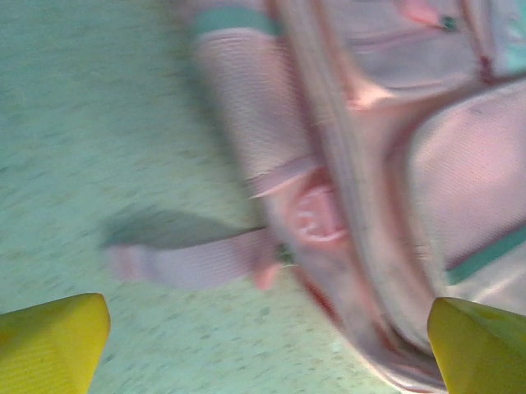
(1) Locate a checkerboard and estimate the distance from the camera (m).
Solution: not in view
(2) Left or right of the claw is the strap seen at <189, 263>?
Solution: left
